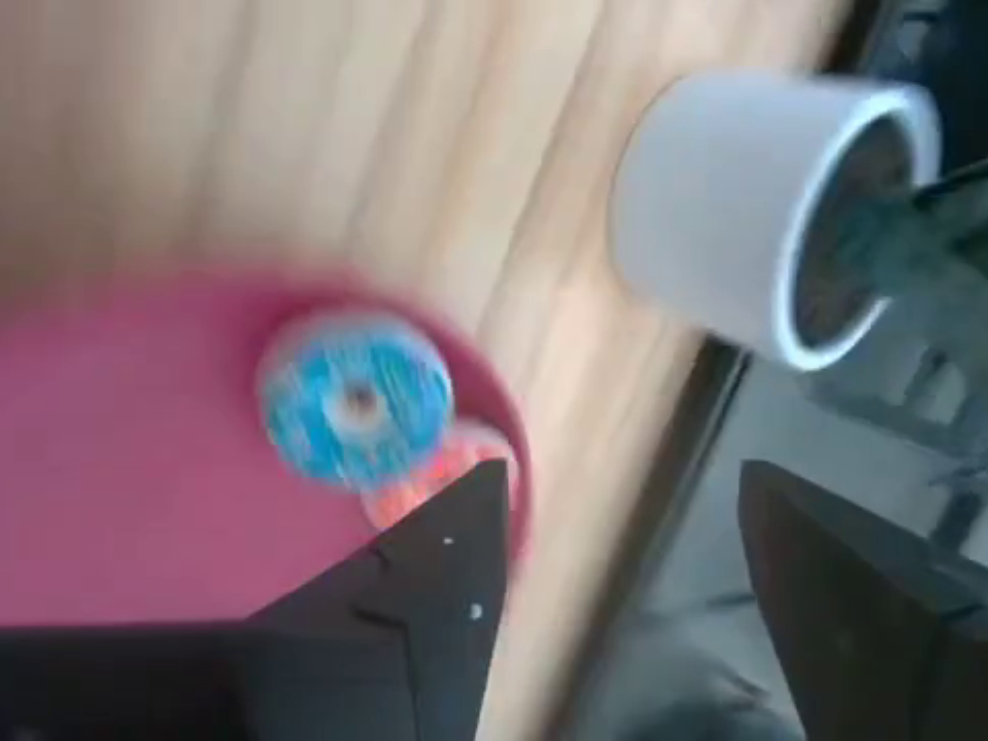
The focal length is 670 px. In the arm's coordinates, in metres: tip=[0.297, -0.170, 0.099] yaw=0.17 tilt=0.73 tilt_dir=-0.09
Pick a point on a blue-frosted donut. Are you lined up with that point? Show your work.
Blue-frosted donut: at (353, 404)
Where the gripper would land, going straight down: (377, 312)
Offset right in the image ≈ -0.013 m
Offset up in the image ≈ -0.020 m
Image right, in the arm's axes = (cos(yaw), sin(yaw)) = (cos(0.17), sin(0.17)) = (0.986, 0.169)
Image up, in the arm's axes = (-sin(yaw), cos(yaw)) = (-0.169, 0.986)
Move = offset right × image right + offset up × image up = -0.013 × (0.986, 0.169) + (-0.020) × (-0.169, 0.986) = (-0.009, -0.022) m
Goal = tip + move = (0.297, -0.170) + (-0.009, -0.022) = (0.288, -0.192) m
Distance to move = √((-0.009)² + (-0.022)²) = 0.024 m
Lined up (within 0.02 m)? 0.024 ≥ 0.02, so no
